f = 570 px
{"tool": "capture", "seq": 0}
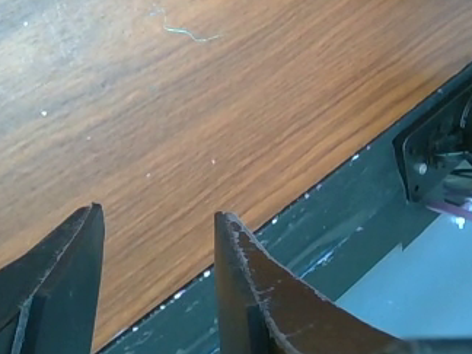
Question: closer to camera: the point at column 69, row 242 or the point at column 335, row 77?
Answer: The point at column 69, row 242.

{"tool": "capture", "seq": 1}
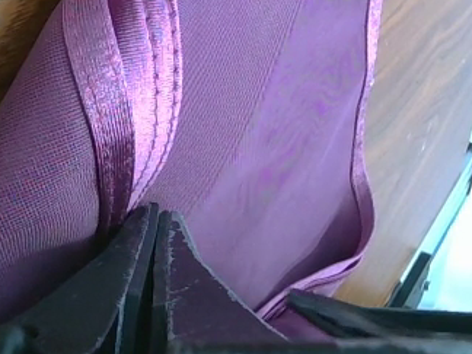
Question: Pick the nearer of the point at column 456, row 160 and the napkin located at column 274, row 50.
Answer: The napkin located at column 274, row 50.

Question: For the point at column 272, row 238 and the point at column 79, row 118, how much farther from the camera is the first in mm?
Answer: 133 mm.

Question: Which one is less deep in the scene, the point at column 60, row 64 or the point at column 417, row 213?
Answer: The point at column 60, row 64.

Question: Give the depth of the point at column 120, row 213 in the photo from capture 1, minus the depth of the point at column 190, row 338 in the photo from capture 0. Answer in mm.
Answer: -280 mm.

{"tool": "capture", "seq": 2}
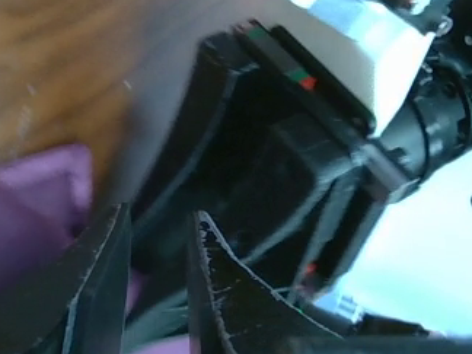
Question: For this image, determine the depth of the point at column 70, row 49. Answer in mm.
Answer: 181 mm.

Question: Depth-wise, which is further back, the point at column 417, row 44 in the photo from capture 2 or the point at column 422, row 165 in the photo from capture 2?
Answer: The point at column 422, row 165 in the photo from capture 2.

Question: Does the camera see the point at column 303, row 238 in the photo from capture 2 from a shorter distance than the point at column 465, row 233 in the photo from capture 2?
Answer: Yes.

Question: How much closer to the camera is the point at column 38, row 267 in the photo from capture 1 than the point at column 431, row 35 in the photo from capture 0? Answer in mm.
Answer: 377 mm.

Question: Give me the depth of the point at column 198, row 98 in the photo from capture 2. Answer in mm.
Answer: 188 mm.

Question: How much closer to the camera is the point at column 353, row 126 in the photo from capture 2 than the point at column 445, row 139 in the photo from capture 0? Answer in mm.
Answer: 348 mm.

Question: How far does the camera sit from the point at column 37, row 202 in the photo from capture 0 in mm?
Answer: 300 mm.

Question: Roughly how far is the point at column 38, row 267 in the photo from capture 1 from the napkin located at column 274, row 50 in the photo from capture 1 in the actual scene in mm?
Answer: 104 mm.

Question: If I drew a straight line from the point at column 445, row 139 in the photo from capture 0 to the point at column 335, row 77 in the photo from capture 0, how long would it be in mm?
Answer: 151 mm.

